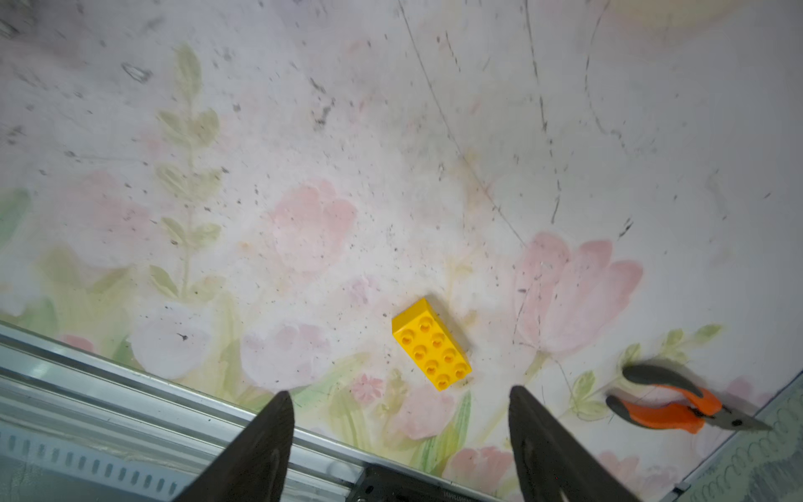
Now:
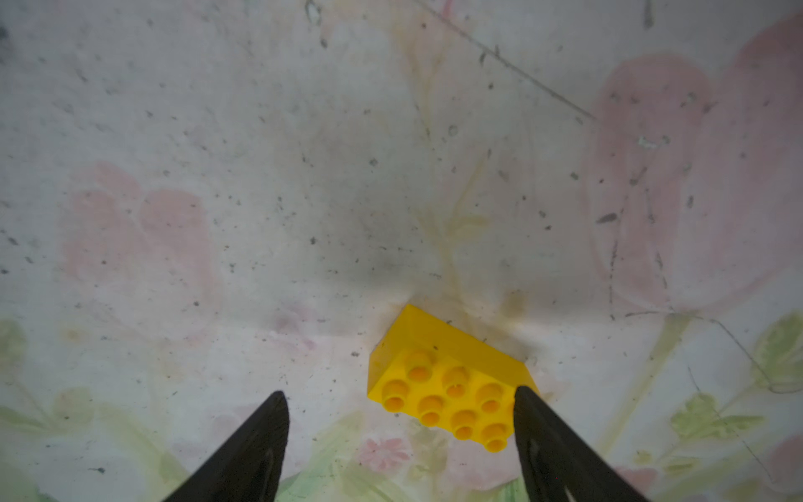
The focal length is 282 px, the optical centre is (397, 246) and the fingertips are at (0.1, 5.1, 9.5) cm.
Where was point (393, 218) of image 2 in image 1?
[435, 254]
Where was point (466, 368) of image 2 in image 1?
[444, 335]
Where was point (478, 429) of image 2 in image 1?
[437, 372]
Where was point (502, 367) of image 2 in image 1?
[458, 346]
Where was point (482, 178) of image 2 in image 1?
[477, 252]
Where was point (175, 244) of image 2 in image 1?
[332, 225]
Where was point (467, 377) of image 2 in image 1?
[443, 339]
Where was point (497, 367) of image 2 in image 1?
[455, 344]
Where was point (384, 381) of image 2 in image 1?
[405, 328]
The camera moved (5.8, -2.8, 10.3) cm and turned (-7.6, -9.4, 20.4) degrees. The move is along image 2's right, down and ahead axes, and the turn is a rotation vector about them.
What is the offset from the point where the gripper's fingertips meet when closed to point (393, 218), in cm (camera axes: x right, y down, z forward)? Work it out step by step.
In image 1: (435, 254)
Lens distortion: small
Corrected for the turn = (435, 254) rotated by (7.6, 9.4, -20.4) degrees = (477, 194)
Disparity in x = 477 − 393 = 84 px
Pixels from centre = 477 − 397 = 80 px
Depth = (focal length × move right − pixels from centre × move ahead) ÷ disparity = (282 × 5.8 − 80 × 10.3) ÷ 84 = (1635.6 − 824) ÷ 84 = 811.6 ÷ 84 = 9.7 cm
Right of the camera = (x − centre x) × depth ÷ focal length = (393 − 397) × 9.7 ÷ 282 = -0.1 cm
Down from the camera = (y − centre y) × depth ÷ focal length = (218 − 246) × 9.7 ÷ 282 = -1.0 cm
Offset = (right, down, depth) − fingertips = (-0.1, -1.0, 9.7) − (0.1, 5.1, 9.5) = (-0.2, -6.1, 0.2) cm
Between the fingers? no
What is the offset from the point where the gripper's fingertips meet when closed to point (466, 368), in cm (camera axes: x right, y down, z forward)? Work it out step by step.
In image 1: (444, 335)
Lens distortion: small
Corrected for the turn = (444, 335) rotated by (7.6, 9.4, -20.4) degrees = (513, 269)
Disparity in y = 269 − 368 = -99 px
Pixels from centre = 269 − 246 = 23 px
Depth = (focal length × move down − pixels from centre × move ahead) ÷ disparity = (282 × (-2.8) − 23 × 10.3) ÷ (-99) = (-789.6 − 236.9) ÷ (-99) = -1026.5 ÷ (-99) = 10.4 cm
Right of the camera ≈ 2.5 cm
Down from the camera ≈ 4.2 cm
Offset = (right, down, depth) − fingertips = (2.5, 4.2, 10.4) − (0.1, 5.1, 9.5) = (2.4, -0.9, 0.9) cm
Between the fingers? maybe
